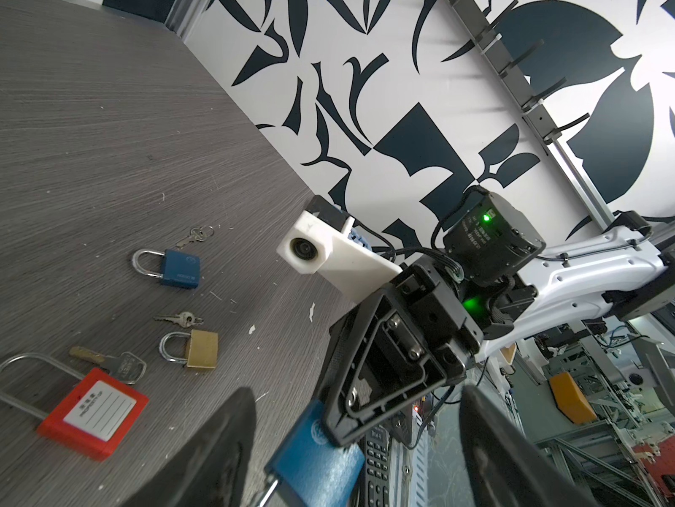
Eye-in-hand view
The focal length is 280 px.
**Question:** In terms of depth, which comes first from the camera: the red padlock @ (92,410) or the point at (649,256)?
**Answer:** red padlock @ (92,410)

**Question:** distance camera the brass padlock @ (200,349)
[inches] Round it.
**Answer:** 11

**Question:** What's the straight distance from the red padlock @ (92,410) over to the point at (330,64), in inches? Round it.
**Answer:** 25

**Question:** Which is at less depth: the point at (202,156) or the point at (330,64)?
**Answer:** point at (202,156)

